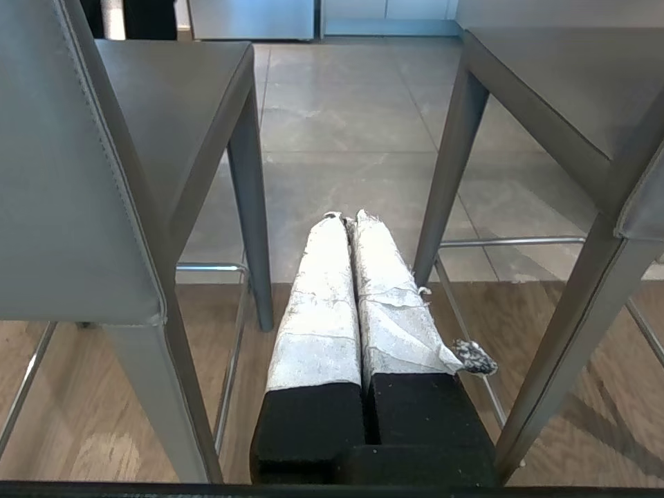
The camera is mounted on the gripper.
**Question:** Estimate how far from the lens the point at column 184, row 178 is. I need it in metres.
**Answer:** It's about 0.302 metres away.

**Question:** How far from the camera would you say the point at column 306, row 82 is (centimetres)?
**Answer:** Depth: 185.6 centimetres.

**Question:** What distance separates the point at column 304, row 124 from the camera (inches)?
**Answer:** I'd estimate 62.7 inches.

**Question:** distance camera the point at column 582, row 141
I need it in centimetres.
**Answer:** Close to 39.7 centimetres.

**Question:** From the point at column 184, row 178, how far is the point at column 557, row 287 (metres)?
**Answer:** Roughly 0.970 metres in a straight line.

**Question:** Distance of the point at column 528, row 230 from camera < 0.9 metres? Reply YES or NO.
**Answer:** NO.

